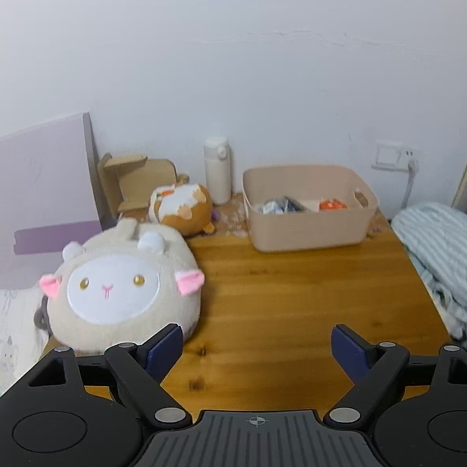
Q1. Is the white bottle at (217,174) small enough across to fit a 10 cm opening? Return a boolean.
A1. True

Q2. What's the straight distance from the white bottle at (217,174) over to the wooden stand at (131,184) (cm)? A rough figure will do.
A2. 24 cm.

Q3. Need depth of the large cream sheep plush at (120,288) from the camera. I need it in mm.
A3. 399 mm.

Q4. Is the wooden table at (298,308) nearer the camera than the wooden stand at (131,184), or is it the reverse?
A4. The wooden table.

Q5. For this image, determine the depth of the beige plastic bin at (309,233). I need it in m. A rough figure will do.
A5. 0.64 m.

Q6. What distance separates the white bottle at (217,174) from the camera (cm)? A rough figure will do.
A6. 73 cm.

